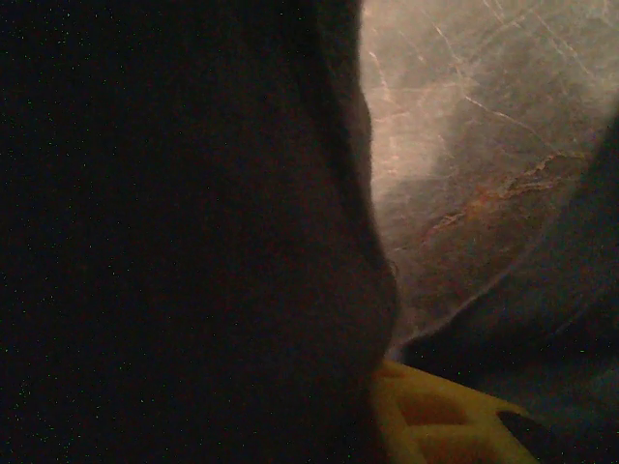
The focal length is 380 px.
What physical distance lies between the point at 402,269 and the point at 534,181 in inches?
2.53

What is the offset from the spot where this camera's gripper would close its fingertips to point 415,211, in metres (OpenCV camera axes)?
(0.045, -0.043, 0.073)

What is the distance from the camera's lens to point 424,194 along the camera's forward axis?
0.164 meters

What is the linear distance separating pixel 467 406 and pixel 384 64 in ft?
0.459

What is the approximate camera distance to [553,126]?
14.1 cm

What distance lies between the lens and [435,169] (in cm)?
16.0

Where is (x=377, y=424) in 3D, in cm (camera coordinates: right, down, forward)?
(1.1, 3.2, 6.2)

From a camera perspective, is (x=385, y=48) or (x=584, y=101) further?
(x=385, y=48)

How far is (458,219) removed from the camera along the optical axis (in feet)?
0.524

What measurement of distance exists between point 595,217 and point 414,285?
0.242ft

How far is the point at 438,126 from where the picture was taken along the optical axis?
15.7 cm

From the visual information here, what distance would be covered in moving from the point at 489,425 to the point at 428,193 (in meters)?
0.115

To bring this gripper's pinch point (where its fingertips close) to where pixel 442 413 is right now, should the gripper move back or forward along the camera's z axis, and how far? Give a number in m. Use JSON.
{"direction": "back", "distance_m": 0.023}

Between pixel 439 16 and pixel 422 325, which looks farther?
pixel 422 325

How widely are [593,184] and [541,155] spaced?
0.021 metres

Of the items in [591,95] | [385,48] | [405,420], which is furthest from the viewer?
[385,48]

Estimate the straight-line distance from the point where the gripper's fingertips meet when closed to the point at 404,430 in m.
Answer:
0.037

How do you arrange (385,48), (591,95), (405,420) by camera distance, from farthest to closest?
(385,48), (591,95), (405,420)

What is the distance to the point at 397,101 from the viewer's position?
16.2cm

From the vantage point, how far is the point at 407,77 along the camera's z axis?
159 mm

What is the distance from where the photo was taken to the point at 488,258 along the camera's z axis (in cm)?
15.7

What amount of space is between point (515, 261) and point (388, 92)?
0.290 ft

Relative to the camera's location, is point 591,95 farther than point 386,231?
No

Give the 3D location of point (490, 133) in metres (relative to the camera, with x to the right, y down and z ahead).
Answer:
(0.071, -0.038, 0.150)

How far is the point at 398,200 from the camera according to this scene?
0.553 ft

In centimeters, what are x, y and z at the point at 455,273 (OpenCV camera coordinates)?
(6.2, 1.9, 16.4)
